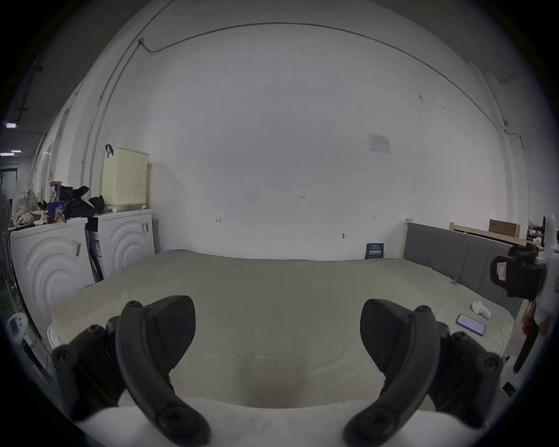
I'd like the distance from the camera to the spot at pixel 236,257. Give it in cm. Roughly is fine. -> I'd estimate 126 cm.
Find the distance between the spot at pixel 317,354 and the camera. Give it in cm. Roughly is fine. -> Roughly 35 cm.
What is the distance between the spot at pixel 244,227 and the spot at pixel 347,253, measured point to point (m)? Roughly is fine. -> It's about 0.84 m.
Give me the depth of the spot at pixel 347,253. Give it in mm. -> 1237 mm, roughly.
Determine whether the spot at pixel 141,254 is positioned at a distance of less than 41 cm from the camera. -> nope
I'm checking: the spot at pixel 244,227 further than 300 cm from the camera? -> nope
